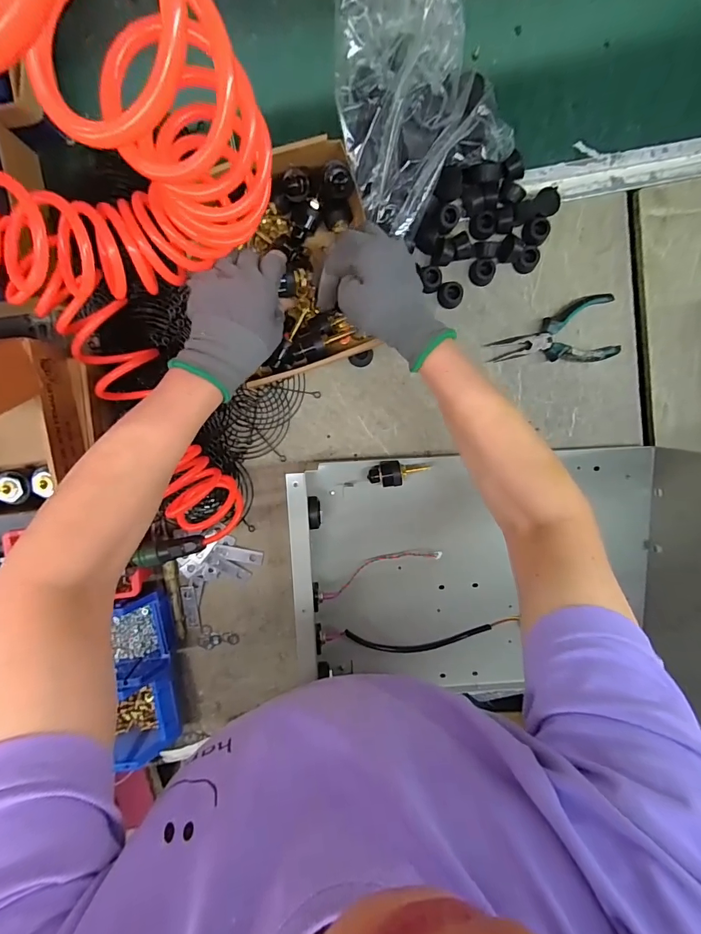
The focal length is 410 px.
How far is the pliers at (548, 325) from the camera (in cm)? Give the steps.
Opposite edges: (490, 362), (617, 345)
True size parallel to the image plane ≈ 15.8 cm
Size in pixels = sqrt((617 - 490)^2 + (362 - 345)^2) = 128 px
Distance = focal length * true size / size in pixels = 410 * 15.8 / 128 = 50.6 cm
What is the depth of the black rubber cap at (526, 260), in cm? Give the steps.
Opposite edges: (512, 261), (539, 261)
True size parallel to the image plane ≈ 3.2 cm
Size in pixels = 539 - 512 = 27 px
Distance = focal length * true size / size in pixels = 410 * 3.2 / 27 = 48.6 cm
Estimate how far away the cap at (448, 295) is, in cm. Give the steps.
Opposite edges: (450, 281), (450, 310)
True size parallel to the image plane ≈ 3.4 cm
Size in pixels = 310 - 281 = 29 px
Distance = focal length * true size / size in pixels = 410 * 3.4 / 29 = 48.1 cm
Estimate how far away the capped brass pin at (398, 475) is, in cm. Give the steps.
Opposite edges: (369, 469), (428, 469)
True size parallel to the image plane ≈ 7.3 cm
Size in pixels = 428 - 369 = 59 px
Distance = focal length * true size / size in pixels = 410 * 7.3 / 59 = 50.7 cm
